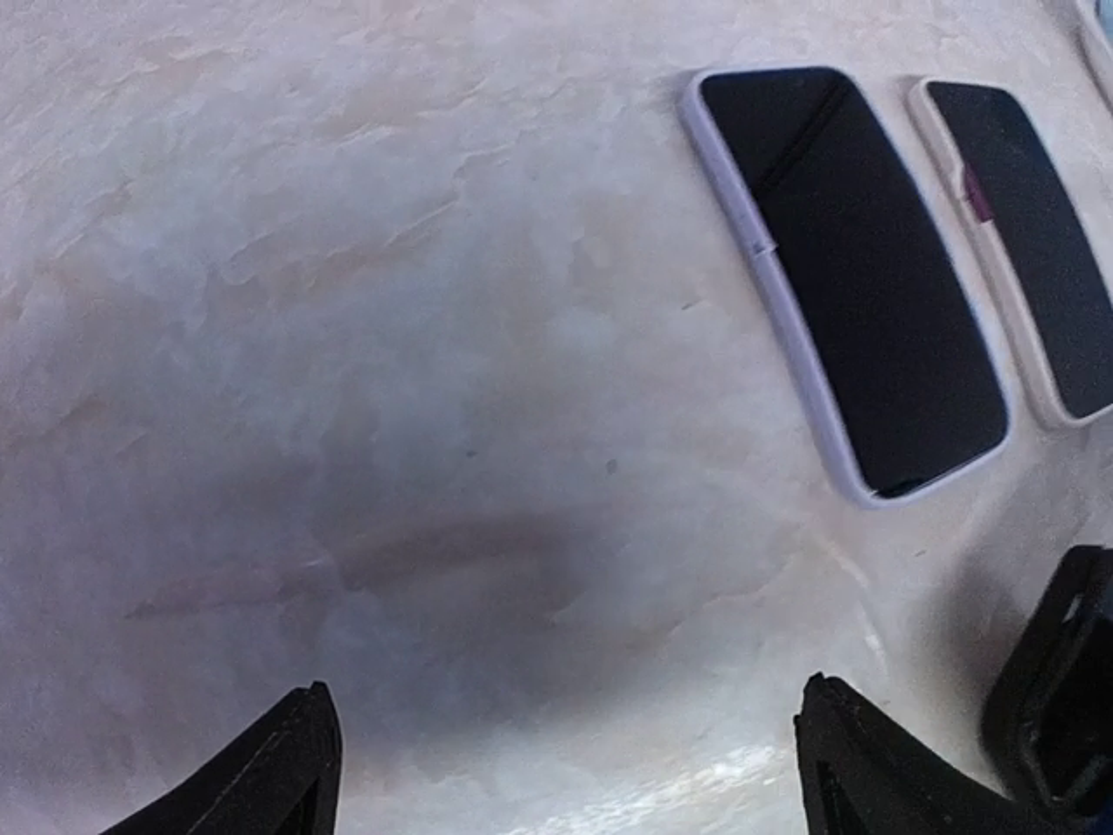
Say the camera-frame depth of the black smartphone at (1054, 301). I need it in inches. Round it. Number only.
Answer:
7
